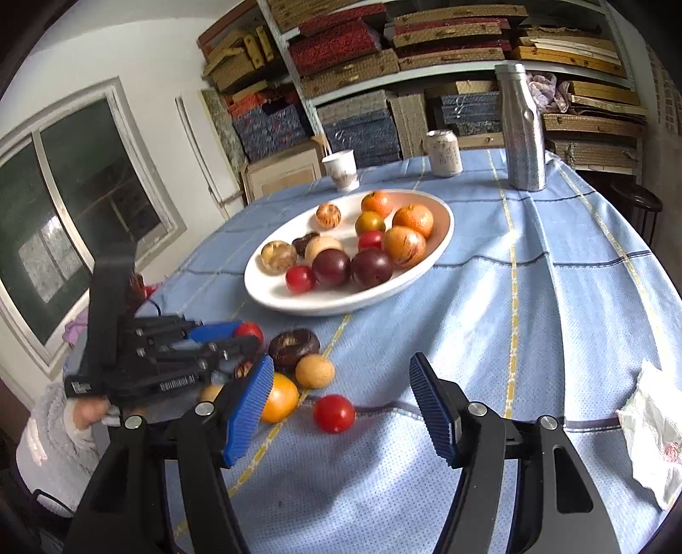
The small red tomato at (333, 414) appears at a camera distance of 0.15 m.
Along the camera's viewing axis, the surface at (136, 351) is 0.15 m out.
Straight-line distance, the surface at (325, 201) to the small red tomato at (333, 414): 0.48 m.
Along the camera's viewing axis, the surface at (307, 483) is 0.13 m out.
Measured from the camera, the farther of the surface at (353, 307) and the surface at (456, 388) is the surface at (353, 307).
